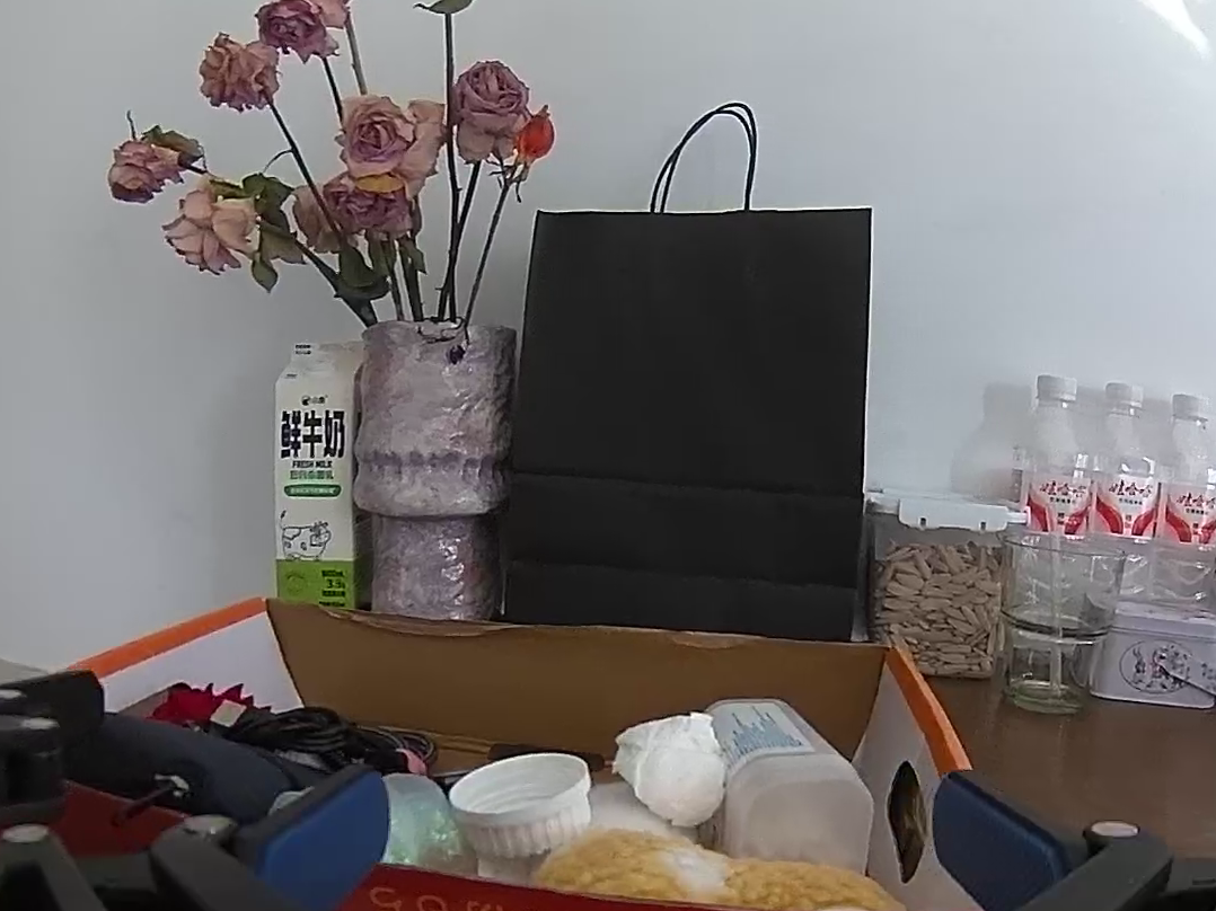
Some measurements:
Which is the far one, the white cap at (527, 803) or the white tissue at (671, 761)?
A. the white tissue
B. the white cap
A
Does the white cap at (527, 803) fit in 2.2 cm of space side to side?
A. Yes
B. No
B
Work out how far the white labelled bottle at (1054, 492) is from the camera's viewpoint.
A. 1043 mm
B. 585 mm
B
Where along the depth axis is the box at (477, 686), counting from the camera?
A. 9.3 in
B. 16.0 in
B
